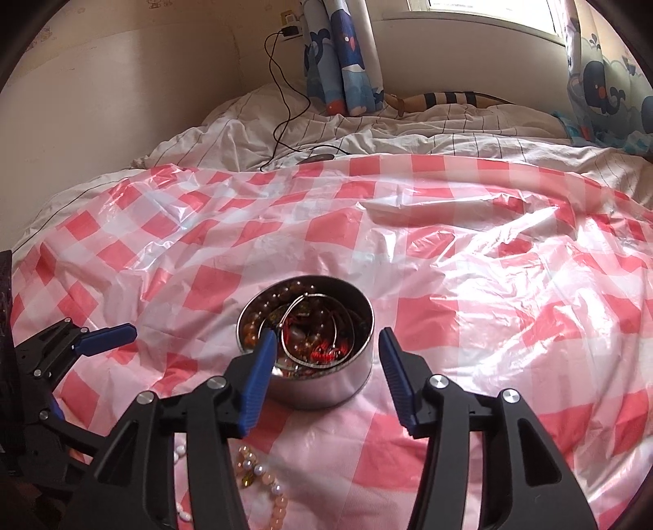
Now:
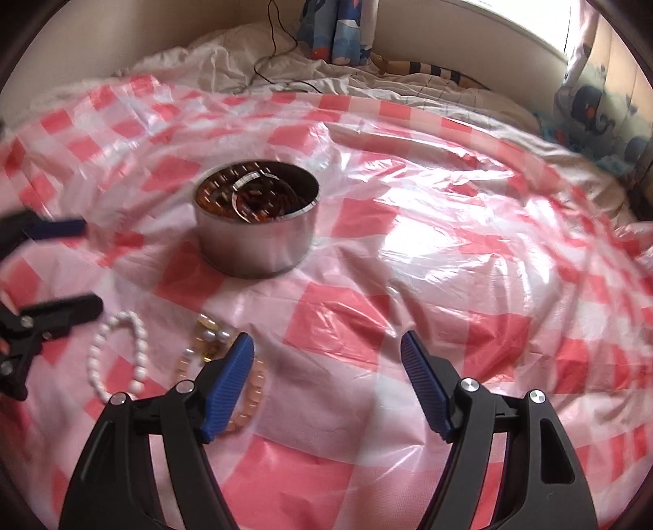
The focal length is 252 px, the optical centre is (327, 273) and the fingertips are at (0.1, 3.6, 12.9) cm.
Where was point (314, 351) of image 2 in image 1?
[382, 487]
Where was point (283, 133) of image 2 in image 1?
[321, 227]
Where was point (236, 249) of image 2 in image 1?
[296, 394]
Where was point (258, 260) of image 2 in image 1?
[319, 396]
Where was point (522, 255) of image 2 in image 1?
[584, 322]
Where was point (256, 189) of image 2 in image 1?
[303, 309]
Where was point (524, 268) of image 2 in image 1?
[587, 342]
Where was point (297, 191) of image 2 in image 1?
[348, 306]
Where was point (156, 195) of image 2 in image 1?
[201, 315]
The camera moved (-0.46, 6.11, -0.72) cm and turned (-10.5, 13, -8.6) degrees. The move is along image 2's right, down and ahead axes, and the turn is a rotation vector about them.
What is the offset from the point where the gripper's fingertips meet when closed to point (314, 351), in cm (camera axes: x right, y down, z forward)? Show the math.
Match in image 1: (382, 487)
Lens distortion: too large to triangulate
Depth by eye ≈ 13.8 cm
Right of the camera ≈ -0.8 cm
Down from the camera ≈ 4.4 cm
Offset = (right, down, depth) - fingertips = (-0.8, 4.4, 13.8) - (0.1, 3.6, 12.9) = (-0.9, 0.8, 0.9) cm
Is that point where the fingertips would close? maybe
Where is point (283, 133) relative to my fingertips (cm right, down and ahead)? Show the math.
Match in image 1: (321, 227)
Lens distortion: too large to triangulate
Depth by eye ≈ 27.0 cm
Right of the camera ≈ -5.4 cm
Down from the camera ≈ -17.1 cm
Offset = (right, down, depth) - fingertips = (-5.4, -17.1, 27.0) - (0.1, 3.6, 12.9) = (-5.5, -20.7, 14.1) cm
Is that point where the fingertips would close? no
